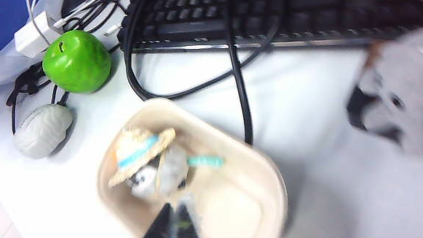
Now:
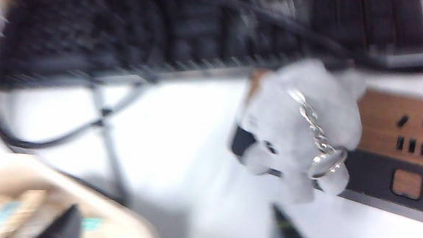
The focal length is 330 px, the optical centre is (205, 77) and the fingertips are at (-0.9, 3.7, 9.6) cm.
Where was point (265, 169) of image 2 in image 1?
[385, 125]
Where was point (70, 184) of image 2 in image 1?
[203, 123]
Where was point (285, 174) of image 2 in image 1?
[407, 129]
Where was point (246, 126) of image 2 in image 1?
[367, 86]
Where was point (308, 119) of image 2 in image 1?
out of view
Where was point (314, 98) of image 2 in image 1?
out of view
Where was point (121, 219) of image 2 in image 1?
[247, 153]
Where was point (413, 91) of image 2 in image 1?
out of view
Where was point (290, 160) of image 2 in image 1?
[418, 114]
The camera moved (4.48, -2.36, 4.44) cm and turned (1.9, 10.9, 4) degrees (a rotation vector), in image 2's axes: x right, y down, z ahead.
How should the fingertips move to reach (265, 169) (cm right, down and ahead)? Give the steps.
Match in image 1: (385, 125)
Lens distortion: small
Corrected for the turn = (385, 125) rotated by (-1.9, -10.9, -4) degrees = (314, 122)
Shift in x = 314 - 265 = 49 px
Pixels from centre = 314 - 205 = 109 px
Depth = (focal length × move right - pixels from centre × move ahead) / shift = (330 × 4.48 - 109 × 4.44) / 49 = (1478.4 - 483.96) / 49 = 994.44 / 49 = 20.3 cm
Right of the camera = (x - centre x) × depth / focal length = (265 - 205) × 20.3 / 330 = 3.7 cm
Down from the camera = (y - centre y) × depth / focal length = (169 - 77) × 20.3 / 330 = 5.7 cm
Offset = (right, down, depth) - fingertips = (3.7, 5.7, 20.3) - (-0.9, 3.7, 9.6) = (4.6, 2.0, 10.7) cm
If I closed now, would that point be between the fingertips? no
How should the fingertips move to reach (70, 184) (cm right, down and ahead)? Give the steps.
Match in image 1: (203, 123)
Lens distortion: small
Corrected for the turn = (203, 123) rotated by (-1.9, -10.9, -4) degrees = (143, 137)
Shift in x = 143 - 70 = 73 px
Pixels from centre = 143 - 205 = -62 px
Depth = (focal length × move right - pixels from centre × move ahead) / shift = (330 × 4.48 - (-62) × 4.44) / 73 = (1478.4 - (-275.28)) / 73 = 1753.68 / 73 = 24.0 cm
Right of the camera = (x - centre x) × depth / focal length = (70 - 205) × 24.0 / 330 = -9.8 cm
Down from the camera = (y - centre y) × depth / focal length = (184 - 77) × 24.0 / 330 = 7.8 cm
Offset = (right, down, depth) - fingertips = (-9.8, 7.8, 24.0) - (-0.9, 3.7, 9.6) = (-8.9, 4.1, 14.4) cm
If I closed now, would that point be between the fingertips? no
